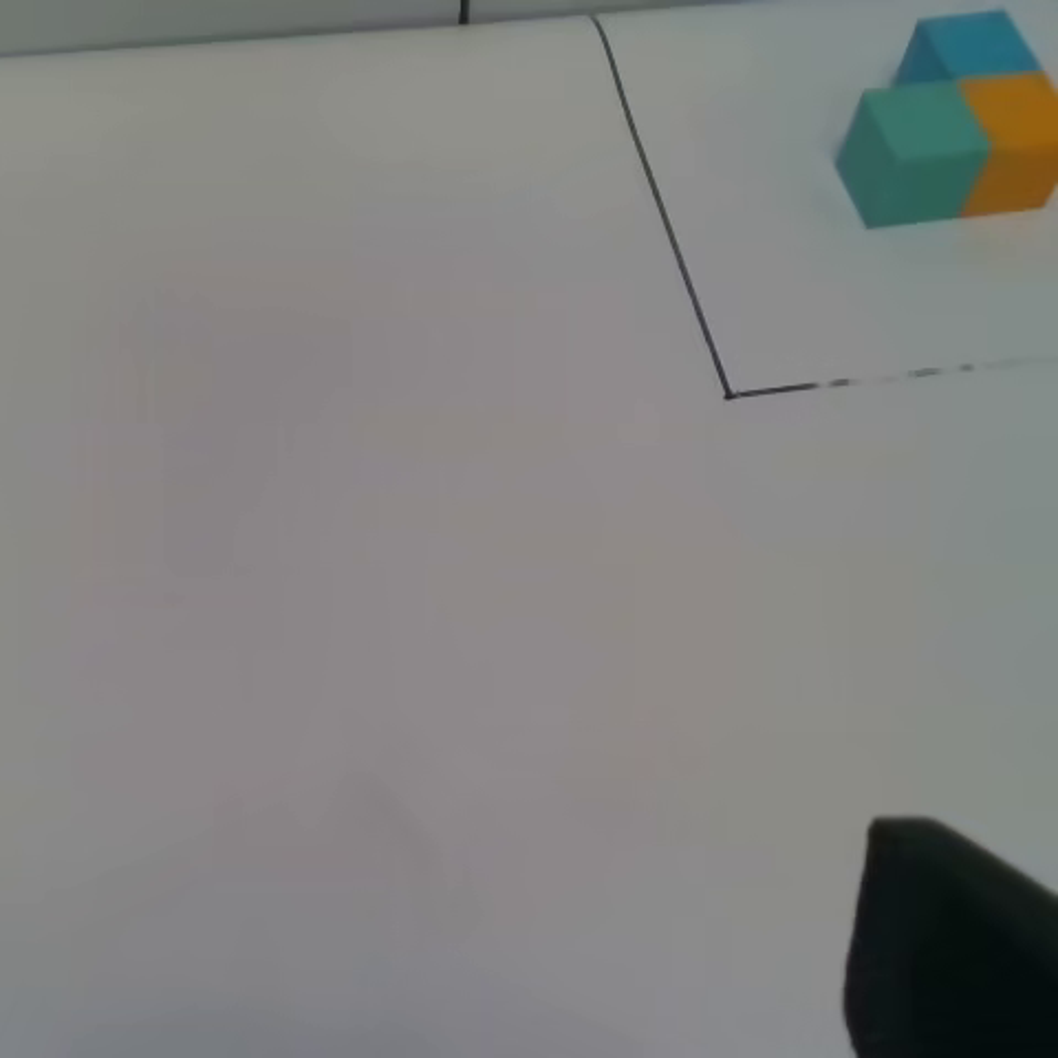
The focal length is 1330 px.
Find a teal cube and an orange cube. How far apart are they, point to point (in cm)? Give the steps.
Teal cube: pixel (913, 153), depth ≈ 50.7 cm
Orange cube: pixel (1017, 104), depth ≈ 51.3 cm
Gap across the image ≈ 4.7 cm
Depth gap = 51.3 − 50.7 = 0.6 cm
Total distance = √(gap across the image² + depth gap²) = √(4.7² + 0.6²) = 4.7 cm
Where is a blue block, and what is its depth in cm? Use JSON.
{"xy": [957, 45], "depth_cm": 53.2}
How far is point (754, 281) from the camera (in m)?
0.52
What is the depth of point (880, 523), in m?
0.46
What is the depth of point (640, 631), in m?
0.44
